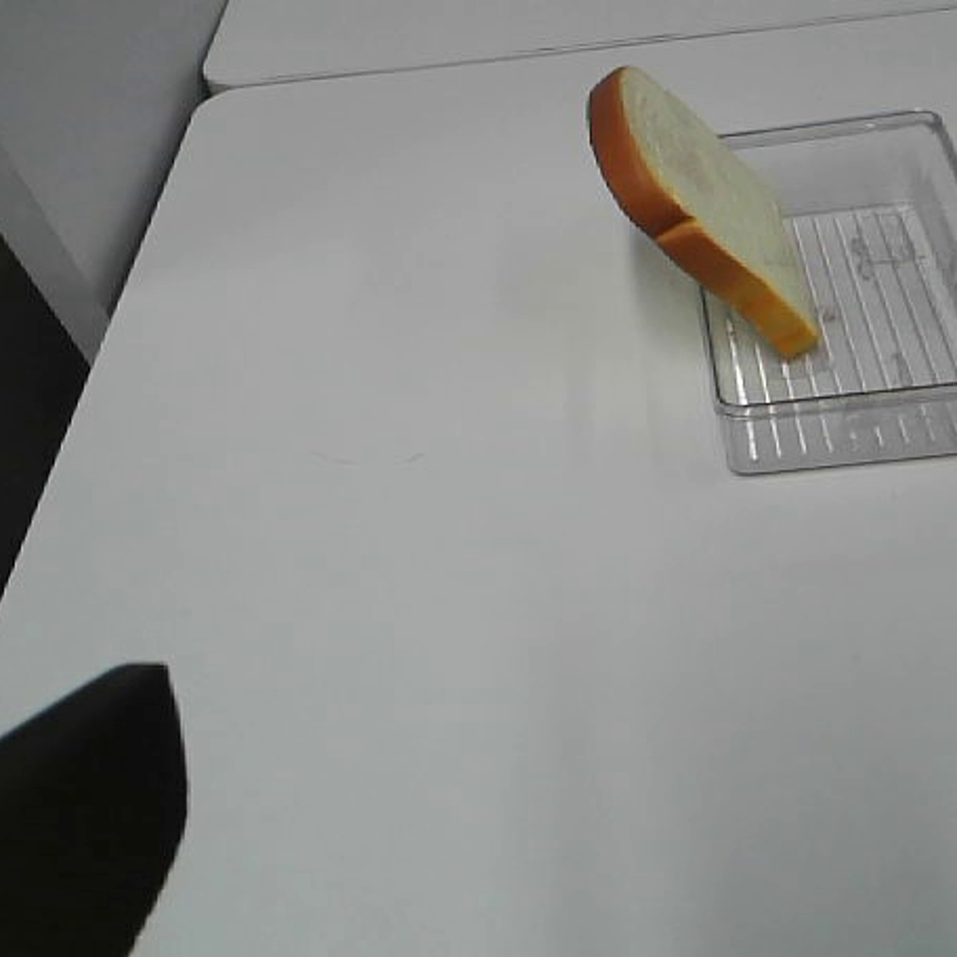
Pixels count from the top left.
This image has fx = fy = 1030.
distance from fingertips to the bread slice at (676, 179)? 34.7 cm
